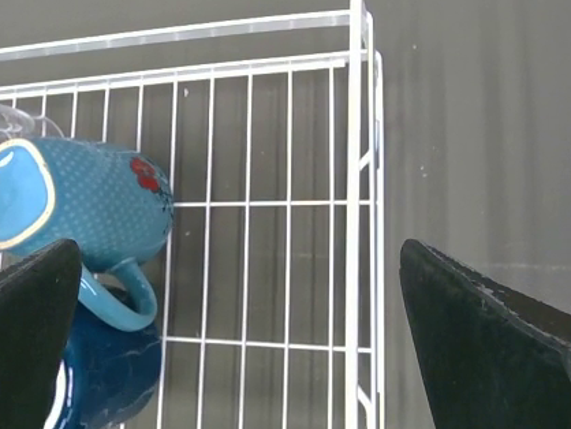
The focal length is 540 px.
Measuring the light blue mug at (x=41, y=190)'s sideways offset from the gripper along the camera's left-to-right axis, is it positive or negative?
Options: negative | positive

negative

Which answer, left or right, is the mistaken side of the gripper where the dark blue mug at (x=111, y=368) sits in the camera view?
Options: left | right

right

